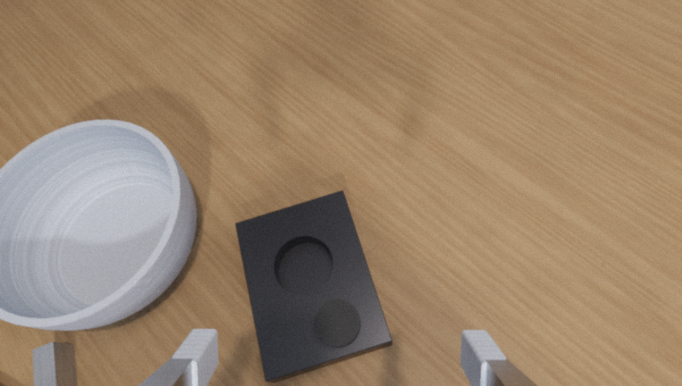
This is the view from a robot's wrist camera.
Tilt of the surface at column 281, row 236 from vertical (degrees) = 90°
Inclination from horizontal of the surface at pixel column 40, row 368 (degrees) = 0°
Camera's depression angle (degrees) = 64°
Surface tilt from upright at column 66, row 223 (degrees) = 38°
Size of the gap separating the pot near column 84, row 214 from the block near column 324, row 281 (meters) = 0.03 metres
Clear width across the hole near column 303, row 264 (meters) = 0.04 metres
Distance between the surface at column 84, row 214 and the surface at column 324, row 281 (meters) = 0.20 metres
